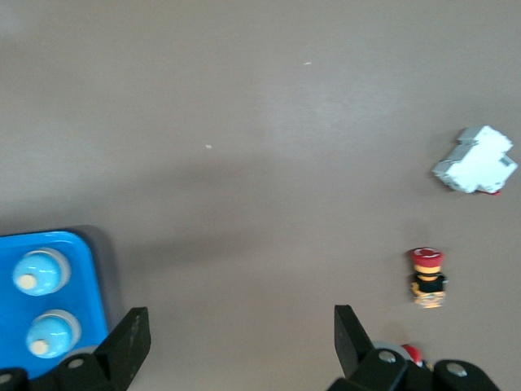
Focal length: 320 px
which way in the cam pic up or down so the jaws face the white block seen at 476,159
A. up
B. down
A
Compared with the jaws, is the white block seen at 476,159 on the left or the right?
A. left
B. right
B
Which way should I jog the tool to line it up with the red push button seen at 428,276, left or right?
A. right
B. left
A
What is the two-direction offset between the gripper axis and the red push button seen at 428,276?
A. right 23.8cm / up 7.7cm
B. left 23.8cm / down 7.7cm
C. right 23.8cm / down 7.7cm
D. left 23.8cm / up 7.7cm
C
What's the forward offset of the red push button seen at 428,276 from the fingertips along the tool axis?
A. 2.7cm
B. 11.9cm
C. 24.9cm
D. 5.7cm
C
